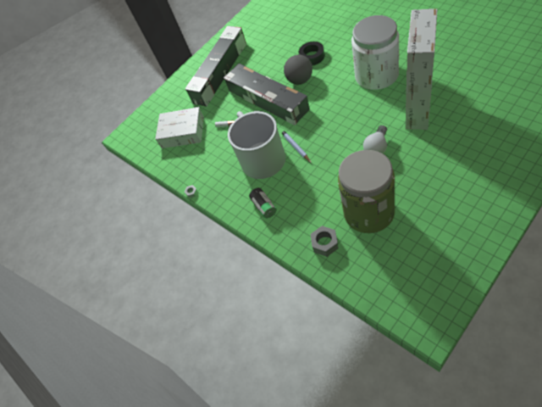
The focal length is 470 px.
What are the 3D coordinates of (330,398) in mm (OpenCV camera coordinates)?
(185, 604, 1459)

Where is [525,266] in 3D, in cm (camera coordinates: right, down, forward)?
(83.3, 20.6, 154.2)

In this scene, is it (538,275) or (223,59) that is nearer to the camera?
(223,59)

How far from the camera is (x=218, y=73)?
0.962 m

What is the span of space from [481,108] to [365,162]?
292 mm

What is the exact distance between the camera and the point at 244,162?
0.797 metres

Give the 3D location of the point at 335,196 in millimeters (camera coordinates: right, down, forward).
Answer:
(107, -12, 774)

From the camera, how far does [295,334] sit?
1589mm

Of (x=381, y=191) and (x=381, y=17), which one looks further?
(x=381, y=17)

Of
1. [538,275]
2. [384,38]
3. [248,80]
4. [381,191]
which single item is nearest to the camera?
[381,191]

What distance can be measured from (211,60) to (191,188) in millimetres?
292

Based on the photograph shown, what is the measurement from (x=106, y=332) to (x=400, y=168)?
861 millimetres

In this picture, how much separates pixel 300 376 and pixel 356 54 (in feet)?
3.509

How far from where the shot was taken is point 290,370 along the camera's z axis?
152.8 cm

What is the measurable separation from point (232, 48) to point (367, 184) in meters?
0.510

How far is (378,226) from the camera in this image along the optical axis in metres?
0.703

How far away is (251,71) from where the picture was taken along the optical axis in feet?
3.033

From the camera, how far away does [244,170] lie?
2.726ft

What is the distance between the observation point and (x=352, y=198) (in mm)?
650

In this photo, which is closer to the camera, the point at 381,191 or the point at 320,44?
the point at 381,191

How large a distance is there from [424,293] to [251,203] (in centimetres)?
31.5

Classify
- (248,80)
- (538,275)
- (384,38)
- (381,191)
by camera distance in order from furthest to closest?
(538,275)
(248,80)
(384,38)
(381,191)

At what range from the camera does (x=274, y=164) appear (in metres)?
0.807
